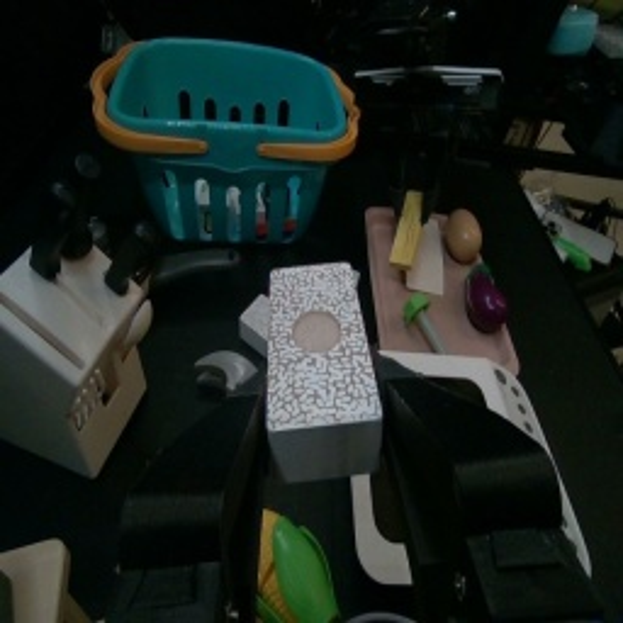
Input: How much distance separates the camera from the small brown egg? Answer in centimetres. Answer in JSON.
Output: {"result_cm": 49.0}
Input: How wide is the small brown egg where the fingers would close on it? Answer in centimetres. Answer in JSON.
Output: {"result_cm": 4.5}
